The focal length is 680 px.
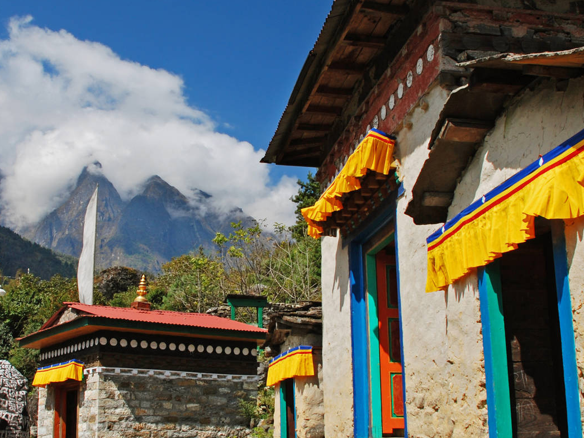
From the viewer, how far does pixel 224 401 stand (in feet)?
53.3

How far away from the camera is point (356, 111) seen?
9991 millimetres

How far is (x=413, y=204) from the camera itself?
695 centimetres

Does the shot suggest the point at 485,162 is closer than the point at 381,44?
Yes

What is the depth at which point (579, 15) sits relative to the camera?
747cm

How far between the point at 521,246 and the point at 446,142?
117 centimetres

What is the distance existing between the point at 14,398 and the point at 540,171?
56.1 feet

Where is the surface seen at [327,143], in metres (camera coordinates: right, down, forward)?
(0.57, -1.24, 11.35)

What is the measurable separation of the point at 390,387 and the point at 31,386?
77.4 ft

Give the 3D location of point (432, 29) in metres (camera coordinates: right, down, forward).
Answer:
(1.49, -2.03, 7.56)

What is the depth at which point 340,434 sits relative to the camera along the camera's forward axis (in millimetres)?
9542

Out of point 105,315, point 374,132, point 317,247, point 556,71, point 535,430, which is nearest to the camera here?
point 556,71

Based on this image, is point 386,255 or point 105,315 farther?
point 105,315

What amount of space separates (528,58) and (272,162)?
744 cm

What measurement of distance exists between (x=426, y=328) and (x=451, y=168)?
5.70ft

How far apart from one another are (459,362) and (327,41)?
467 centimetres

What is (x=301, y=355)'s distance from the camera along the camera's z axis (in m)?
11.2

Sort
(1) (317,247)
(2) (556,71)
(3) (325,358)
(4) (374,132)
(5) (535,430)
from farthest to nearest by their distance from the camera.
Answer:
(1) (317,247)
(3) (325,358)
(4) (374,132)
(5) (535,430)
(2) (556,71)

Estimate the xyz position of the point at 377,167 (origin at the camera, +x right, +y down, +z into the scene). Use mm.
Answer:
(1005, -603, 8245)

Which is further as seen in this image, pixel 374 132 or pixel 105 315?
pixel 105 315

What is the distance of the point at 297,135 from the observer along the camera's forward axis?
1117 centimetres

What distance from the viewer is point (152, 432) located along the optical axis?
49.7 feet

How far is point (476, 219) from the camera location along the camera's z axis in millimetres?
5977
